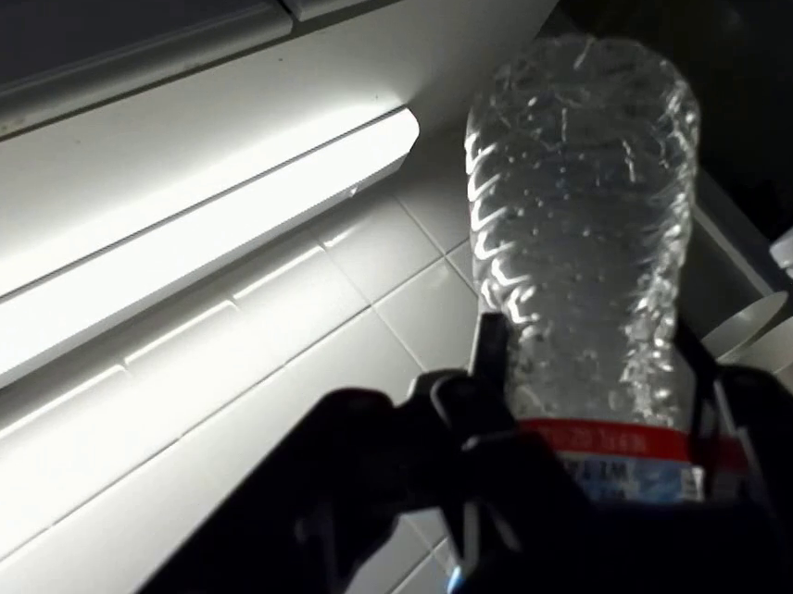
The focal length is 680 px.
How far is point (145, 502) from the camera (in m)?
0.588
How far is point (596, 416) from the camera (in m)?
0.130
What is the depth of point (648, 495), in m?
0.120
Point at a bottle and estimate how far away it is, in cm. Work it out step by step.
Location: (581, 206)
Edges: (472, 271), (683, 266)
Size in the image = √((683 - 472)² + (271 - 266)²) = 211 px
True size ≈ 4.6 cm
Depth = focal length · true size / size in the image = 680 · 4.6 / 211 = 14.8 cm
